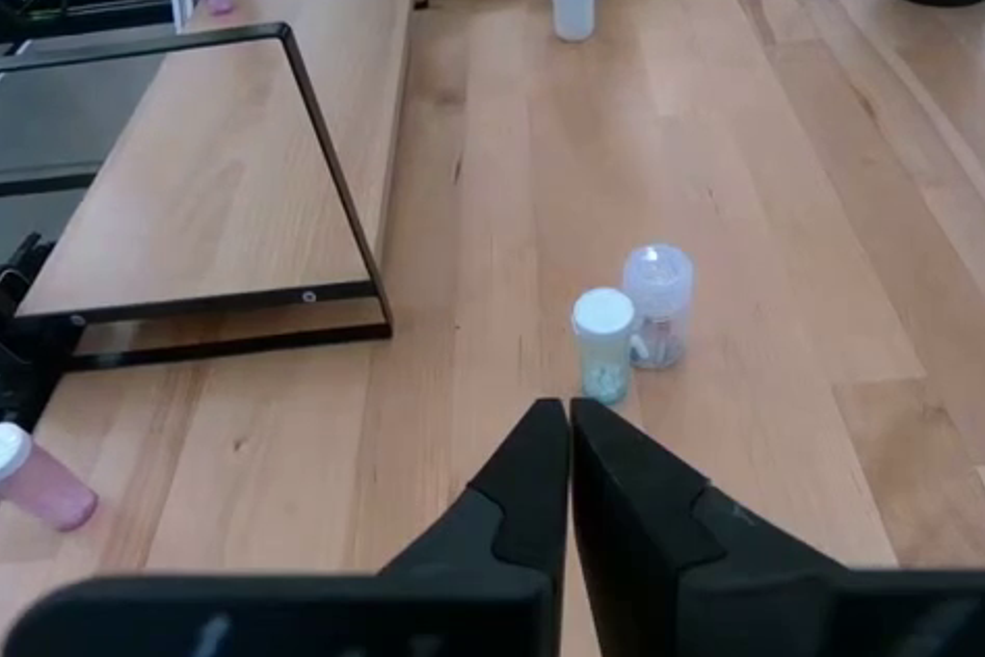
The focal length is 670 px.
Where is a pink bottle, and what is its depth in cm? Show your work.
Pixel: (9, 466)
Endpoints: (15, 503), (42, 449)
Size in the image = sqrt((42 - 15)**2 + (503 - 449)**2) = 60 px
Actual size ~ 2.6 cm
Depth = focal length * actual size / size in the image = 670 * 2.6 / 60 = 29.0 cm
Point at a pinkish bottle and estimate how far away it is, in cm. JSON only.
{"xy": [221, 5], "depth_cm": 59.2}
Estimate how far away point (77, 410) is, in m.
0.37
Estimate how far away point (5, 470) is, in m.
0.28
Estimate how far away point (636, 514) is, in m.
0.07
